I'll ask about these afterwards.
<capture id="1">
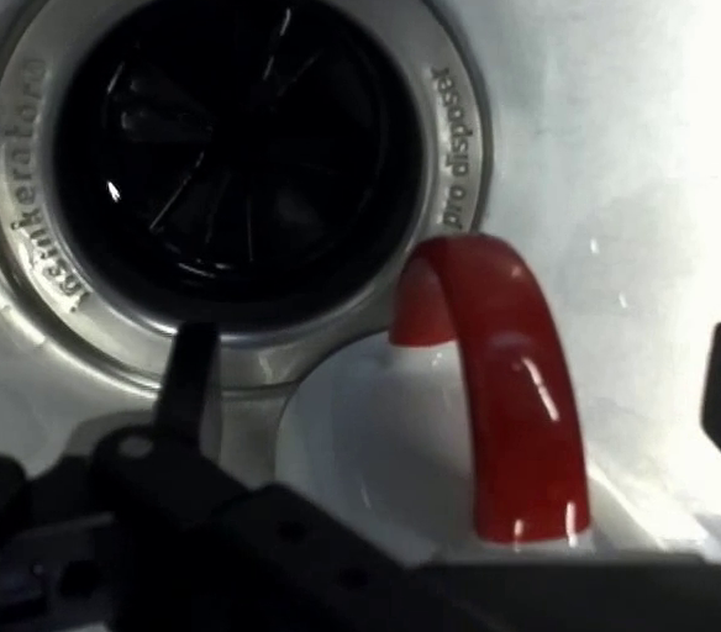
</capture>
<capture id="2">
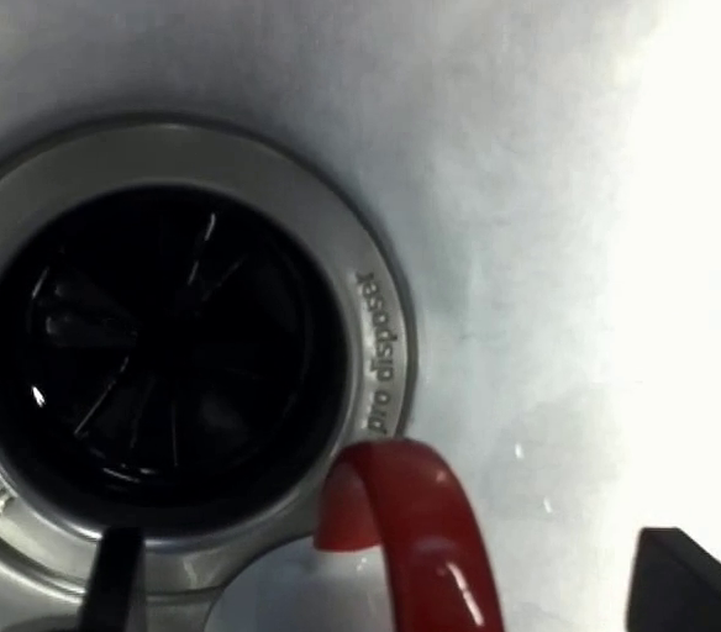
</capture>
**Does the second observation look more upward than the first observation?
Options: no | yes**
yes

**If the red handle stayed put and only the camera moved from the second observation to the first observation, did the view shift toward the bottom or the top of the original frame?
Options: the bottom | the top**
the bottom

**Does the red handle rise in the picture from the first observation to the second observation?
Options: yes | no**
no

